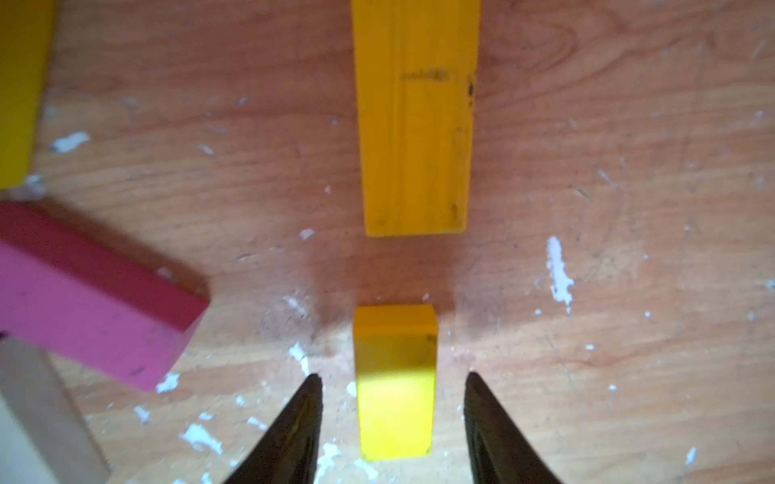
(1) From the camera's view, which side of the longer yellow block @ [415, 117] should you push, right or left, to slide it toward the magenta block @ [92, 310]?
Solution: right
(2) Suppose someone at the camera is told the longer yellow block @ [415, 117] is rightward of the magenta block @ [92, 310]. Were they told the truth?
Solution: yes
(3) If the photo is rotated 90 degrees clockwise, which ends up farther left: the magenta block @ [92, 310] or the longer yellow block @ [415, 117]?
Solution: the magenta block
